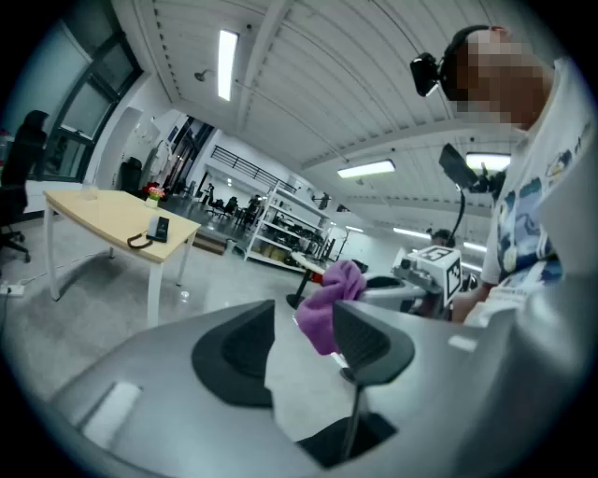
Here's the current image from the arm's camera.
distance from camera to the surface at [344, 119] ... 1.60 metres
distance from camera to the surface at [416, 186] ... 2.17 metres
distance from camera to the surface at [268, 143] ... 3.04 metres
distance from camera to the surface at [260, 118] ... 2.21 metres
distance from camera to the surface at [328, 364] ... 1.10 metres
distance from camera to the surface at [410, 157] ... 1.65 metres
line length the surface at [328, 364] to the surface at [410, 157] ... 2.89 metres
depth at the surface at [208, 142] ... 4.72 metres
